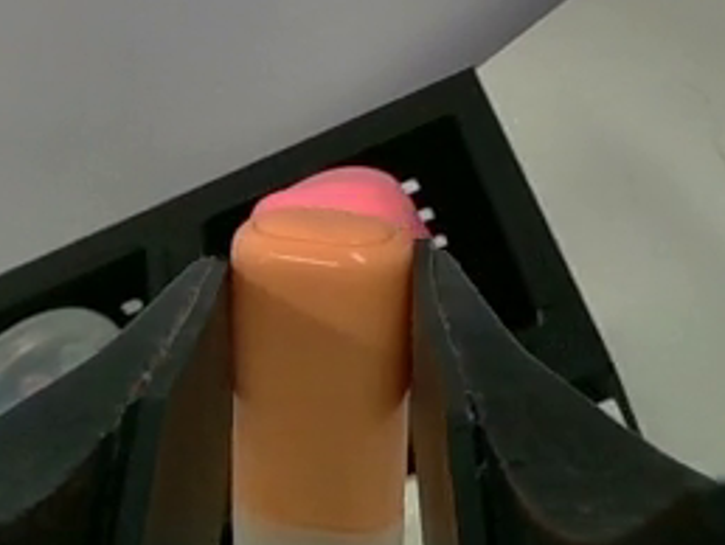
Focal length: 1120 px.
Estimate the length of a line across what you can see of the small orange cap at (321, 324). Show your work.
Actual span ≈ 4.1 cm
Edges: (321, 212), (321, 529)
Span in pixels = 529 - 212 = 317 px
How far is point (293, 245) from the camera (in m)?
0.133
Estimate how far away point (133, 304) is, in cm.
29.5
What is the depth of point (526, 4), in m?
0.537
